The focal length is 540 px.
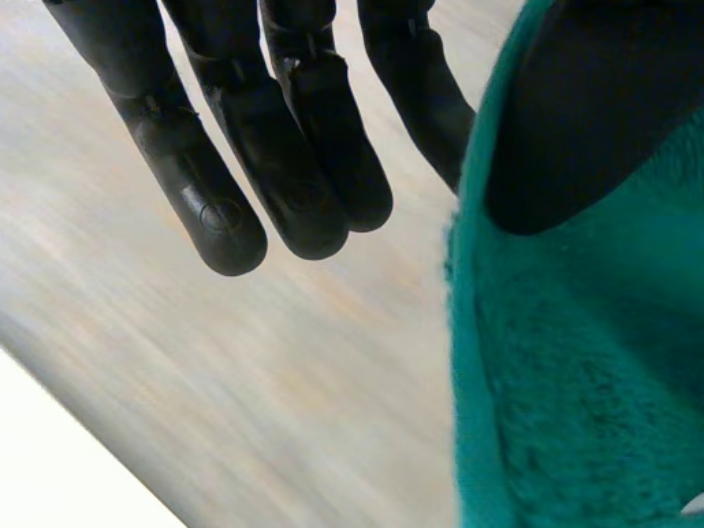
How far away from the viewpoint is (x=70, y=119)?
59.0cm

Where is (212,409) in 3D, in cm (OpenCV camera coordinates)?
(-13.8, 14.4, 53.7)

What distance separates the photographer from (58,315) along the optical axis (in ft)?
1.88

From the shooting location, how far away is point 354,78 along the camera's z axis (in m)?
0.54

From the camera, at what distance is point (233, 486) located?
52.7 cm

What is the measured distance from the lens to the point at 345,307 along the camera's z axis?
1.724 feet

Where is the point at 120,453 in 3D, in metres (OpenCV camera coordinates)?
(-0.232, 0.191, 0.547)

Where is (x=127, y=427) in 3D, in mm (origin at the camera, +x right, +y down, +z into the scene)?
(-226, 165, 549)

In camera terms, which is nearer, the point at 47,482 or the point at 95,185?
the point at 47,482

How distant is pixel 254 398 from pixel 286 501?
102mm

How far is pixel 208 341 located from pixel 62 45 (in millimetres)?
367

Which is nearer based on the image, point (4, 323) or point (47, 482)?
point (47, 482)

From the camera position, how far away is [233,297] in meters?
0.54

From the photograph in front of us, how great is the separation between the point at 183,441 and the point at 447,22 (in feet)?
1.62

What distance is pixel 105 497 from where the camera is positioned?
496 mm

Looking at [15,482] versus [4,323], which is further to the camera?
[4,323]

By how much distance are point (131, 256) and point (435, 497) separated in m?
0.39

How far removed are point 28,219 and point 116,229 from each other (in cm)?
10.4

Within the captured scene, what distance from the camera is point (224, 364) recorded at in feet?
1.77

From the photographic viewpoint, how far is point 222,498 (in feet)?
1.73

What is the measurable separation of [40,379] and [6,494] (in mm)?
120
